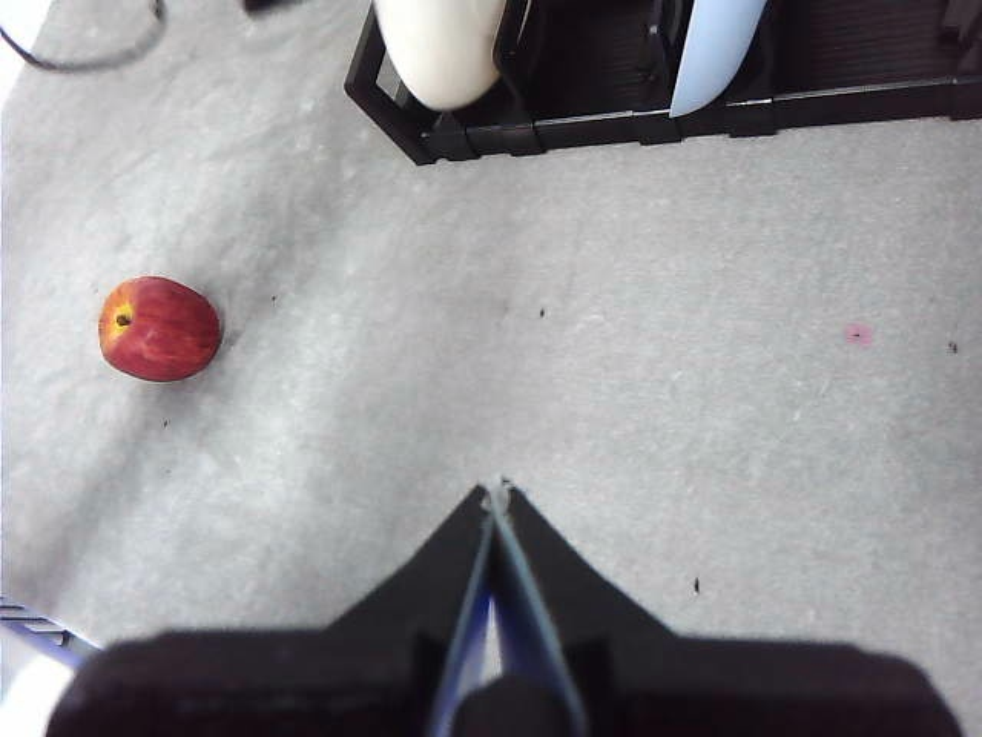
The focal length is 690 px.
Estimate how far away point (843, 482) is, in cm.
29.7
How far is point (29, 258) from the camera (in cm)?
66.9
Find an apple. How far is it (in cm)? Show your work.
Position in the image: (158, 329)
Endpoints: (141, 378), (177, 283)
Size in pixels = sqrt((177 - 141)^2 + (378 - 283)^2) = 102 px
True size ≈ 6.9 cm
Depth = focal length * true size / size in pixels = 690 * 6.9 / 102 = 46.7 cm
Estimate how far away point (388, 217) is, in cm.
47.1
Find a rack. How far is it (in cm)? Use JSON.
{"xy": [459, 134], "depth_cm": 43.3}
